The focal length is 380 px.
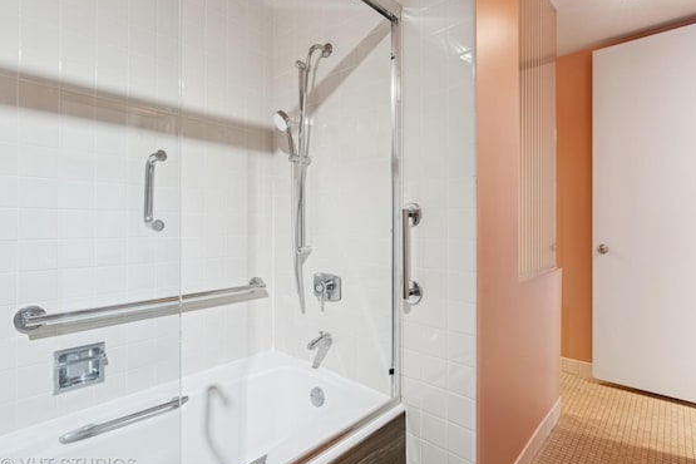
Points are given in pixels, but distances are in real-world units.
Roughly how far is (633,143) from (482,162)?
191 cm

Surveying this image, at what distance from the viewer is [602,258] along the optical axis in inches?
106

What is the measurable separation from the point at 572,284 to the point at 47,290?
320 centimetres

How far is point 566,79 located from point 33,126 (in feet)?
10.8

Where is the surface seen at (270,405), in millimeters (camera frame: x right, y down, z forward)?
(-366, 823, 1850)

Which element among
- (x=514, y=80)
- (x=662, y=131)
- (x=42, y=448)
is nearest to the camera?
(x=42, y=448)

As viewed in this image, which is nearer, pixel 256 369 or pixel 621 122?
pixel 256 369

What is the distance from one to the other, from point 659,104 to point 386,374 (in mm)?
2506

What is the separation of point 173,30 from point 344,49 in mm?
709

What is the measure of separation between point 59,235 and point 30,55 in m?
0.62

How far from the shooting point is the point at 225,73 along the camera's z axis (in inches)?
74.9

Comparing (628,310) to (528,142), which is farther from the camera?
(628,310)

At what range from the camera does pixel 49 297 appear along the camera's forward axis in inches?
54.6

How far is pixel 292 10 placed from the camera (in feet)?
6.46

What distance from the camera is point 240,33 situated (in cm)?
195

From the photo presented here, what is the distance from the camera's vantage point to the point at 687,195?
7.69 ft

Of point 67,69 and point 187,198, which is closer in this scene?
point 67,69

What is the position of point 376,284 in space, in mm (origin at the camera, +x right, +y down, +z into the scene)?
(125, 219, 1626)

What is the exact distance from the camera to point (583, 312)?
2.89 m

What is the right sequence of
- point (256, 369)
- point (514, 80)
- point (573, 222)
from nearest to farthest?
point (514, 80)
point (256, 369)
point (573, 222)

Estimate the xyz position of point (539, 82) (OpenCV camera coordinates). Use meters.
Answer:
(1.09, -0.85, 2.13)

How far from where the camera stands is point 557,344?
2280 mm

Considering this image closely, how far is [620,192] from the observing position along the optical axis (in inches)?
102
